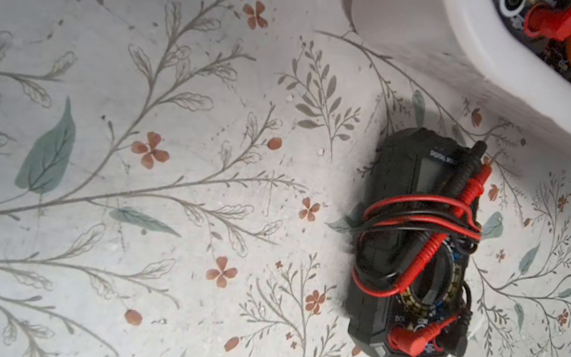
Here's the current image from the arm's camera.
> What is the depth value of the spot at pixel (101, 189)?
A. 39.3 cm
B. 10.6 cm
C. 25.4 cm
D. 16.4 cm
D. 16.4 cm
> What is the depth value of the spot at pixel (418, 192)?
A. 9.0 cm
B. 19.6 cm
B. 19.6 cm
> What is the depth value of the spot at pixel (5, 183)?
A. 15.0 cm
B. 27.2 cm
A. 15.0 cm
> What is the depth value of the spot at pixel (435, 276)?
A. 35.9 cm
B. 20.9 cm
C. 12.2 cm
B. 20.9 cm
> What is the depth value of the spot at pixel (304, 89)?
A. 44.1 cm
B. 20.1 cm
B. 20.1 cm
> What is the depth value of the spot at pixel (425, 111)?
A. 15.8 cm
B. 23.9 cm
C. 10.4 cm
B. 23.9 cm
